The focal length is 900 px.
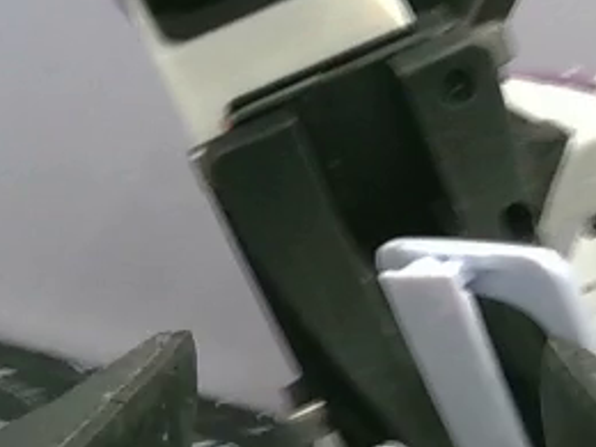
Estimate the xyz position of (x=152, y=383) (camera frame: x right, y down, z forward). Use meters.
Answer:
(-0.020, 0.022, 0.127)

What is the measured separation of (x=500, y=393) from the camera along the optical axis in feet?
0.580

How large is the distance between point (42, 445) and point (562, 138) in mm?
294

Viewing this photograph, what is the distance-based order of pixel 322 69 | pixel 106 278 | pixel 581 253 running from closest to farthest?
pixel 322 69 < pixel 581 253 < pixel 106 278

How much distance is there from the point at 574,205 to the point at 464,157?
0.221 meters

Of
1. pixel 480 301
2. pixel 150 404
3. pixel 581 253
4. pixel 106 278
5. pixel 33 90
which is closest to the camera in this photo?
pixel 150 404

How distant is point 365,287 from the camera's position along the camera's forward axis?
194mm

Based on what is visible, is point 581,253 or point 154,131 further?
point 154,131

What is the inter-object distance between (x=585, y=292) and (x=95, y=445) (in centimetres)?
46.9

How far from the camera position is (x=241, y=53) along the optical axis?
0.209 m

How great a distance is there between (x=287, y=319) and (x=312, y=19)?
0.226 ft

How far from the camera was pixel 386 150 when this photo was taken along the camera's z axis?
8.05 inches

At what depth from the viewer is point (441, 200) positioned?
0.661ft

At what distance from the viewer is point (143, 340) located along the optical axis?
2.699 ft

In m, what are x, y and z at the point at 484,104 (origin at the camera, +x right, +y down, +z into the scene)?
(0.041, -0.026, 0.195)

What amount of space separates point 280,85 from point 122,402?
0.113 m

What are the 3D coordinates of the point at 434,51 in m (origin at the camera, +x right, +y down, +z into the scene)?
(0.030, -0.037, 0.195)

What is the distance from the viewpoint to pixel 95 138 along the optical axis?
2.491 ft

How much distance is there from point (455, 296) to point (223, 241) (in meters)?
0.613

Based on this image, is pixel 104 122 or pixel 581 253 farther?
pixel 104 122

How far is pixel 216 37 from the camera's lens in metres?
0.209

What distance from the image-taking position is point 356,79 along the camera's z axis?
200 millimetres

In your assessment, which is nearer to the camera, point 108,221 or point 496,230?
point 496,230
